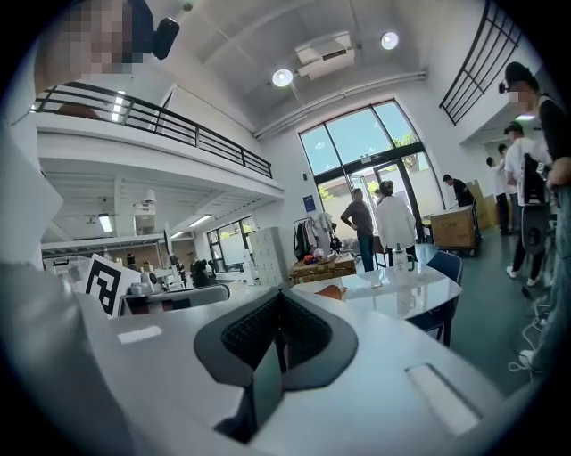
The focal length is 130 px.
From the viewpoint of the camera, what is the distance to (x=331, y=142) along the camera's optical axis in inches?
142.87

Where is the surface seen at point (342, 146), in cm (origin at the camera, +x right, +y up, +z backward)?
(174.9, 233.4, -351.6)

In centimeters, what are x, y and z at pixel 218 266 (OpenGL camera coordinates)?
(-316.8, -205.2, -603.6)

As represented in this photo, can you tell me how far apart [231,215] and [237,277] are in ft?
8.078

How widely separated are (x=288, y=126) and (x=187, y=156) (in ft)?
11.375

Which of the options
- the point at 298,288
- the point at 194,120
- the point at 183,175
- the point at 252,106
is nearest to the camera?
the point at 298,288

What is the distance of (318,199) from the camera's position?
367.4 cm

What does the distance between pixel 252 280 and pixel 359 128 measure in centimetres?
589.4

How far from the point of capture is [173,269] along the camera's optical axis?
1.218 m

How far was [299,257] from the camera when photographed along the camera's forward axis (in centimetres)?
356.7

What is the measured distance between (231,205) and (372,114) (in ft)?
17.397

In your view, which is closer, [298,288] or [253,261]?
[298,288]

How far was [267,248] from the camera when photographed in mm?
4001

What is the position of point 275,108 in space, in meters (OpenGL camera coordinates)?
(-0.291, 4.169, -3.944)

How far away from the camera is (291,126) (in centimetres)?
384.5

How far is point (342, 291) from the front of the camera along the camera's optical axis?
85.5 cm

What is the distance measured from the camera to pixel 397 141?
274.3 cm

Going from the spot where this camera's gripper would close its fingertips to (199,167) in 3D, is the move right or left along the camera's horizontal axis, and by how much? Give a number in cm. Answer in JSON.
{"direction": "left", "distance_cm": 123.3}

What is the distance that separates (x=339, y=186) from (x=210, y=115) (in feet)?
12.762

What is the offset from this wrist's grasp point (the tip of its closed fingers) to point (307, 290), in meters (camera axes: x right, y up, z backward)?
(0.204, -0.494, -0.933)

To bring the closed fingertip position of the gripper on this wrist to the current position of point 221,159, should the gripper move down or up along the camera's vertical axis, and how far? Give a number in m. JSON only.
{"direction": "up", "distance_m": 1.161}

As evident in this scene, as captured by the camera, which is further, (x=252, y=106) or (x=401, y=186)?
(x=252, y=106)

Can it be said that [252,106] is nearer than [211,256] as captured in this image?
Yes

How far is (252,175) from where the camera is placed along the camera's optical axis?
2749 millimetres

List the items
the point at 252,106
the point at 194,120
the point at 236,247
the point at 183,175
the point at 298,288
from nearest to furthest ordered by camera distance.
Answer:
the point at 298,288
the point at 183,175
the point at 194,120
the point at 252,106
the point at 236,247

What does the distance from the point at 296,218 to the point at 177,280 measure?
128.91 inches

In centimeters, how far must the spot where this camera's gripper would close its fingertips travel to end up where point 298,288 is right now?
116.1
